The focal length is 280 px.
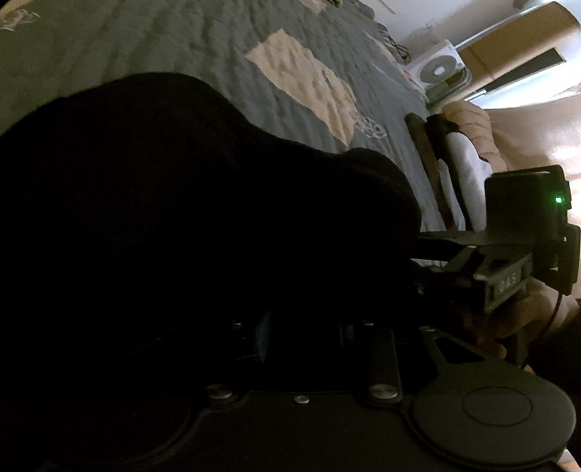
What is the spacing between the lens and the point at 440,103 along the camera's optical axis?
1348mm

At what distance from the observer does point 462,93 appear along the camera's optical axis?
1.285 metres

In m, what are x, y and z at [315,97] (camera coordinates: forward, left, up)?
(0.372, -0.034, 0.202)

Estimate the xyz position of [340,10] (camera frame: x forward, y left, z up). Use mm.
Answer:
(760, -172, 824)

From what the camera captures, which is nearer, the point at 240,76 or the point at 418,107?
the point at 240,76

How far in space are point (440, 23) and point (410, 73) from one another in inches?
20.22

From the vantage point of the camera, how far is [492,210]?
7.63 inches

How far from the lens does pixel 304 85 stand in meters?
0.367

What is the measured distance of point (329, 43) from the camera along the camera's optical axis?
0.519 metres

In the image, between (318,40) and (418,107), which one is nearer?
(318,40)

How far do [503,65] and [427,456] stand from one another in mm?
1910

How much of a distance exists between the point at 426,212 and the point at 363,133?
0.191 meters

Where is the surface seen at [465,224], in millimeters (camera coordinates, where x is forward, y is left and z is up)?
(478, -347, 26)

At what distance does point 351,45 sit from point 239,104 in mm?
564

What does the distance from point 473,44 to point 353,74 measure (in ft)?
4.984

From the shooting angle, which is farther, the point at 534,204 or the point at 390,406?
the point at 534,204

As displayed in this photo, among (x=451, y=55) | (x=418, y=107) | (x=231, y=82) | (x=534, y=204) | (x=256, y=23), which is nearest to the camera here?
(x=534, y=204)

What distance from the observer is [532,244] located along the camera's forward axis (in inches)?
5.87

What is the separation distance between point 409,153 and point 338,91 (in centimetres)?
21.7

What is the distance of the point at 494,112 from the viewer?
3.782 ft

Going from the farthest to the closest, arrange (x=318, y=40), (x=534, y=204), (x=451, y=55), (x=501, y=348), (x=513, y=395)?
(x=451, y=55) → (x=318, y=40) → (x=501, y=348) → (x=534, y=204) → (x=513, y=395)

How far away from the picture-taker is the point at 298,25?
461 millimetres

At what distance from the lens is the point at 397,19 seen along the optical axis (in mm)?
1136
